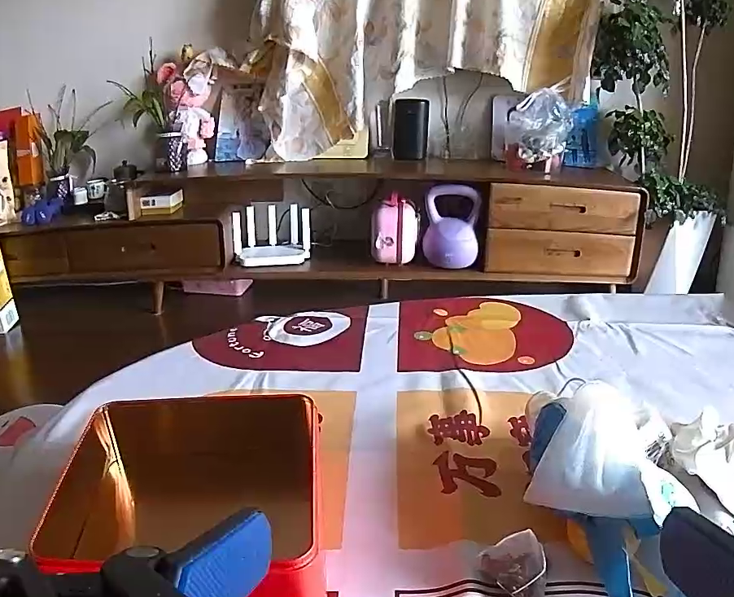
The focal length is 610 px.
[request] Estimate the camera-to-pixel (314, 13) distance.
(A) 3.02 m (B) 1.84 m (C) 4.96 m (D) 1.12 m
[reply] (B)
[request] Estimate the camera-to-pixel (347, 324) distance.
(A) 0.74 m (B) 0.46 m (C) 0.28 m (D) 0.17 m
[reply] (A)
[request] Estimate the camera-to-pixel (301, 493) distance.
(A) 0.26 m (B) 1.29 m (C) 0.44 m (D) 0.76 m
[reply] (C)
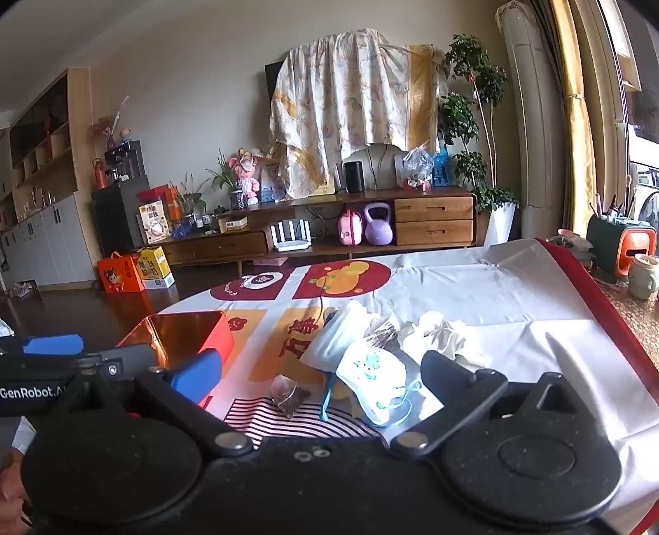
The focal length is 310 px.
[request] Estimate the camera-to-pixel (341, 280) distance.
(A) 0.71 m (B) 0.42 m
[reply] (A)
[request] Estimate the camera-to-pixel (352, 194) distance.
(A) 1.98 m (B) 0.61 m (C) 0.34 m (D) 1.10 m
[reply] (A)
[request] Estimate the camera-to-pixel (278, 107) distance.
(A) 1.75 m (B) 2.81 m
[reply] (A)
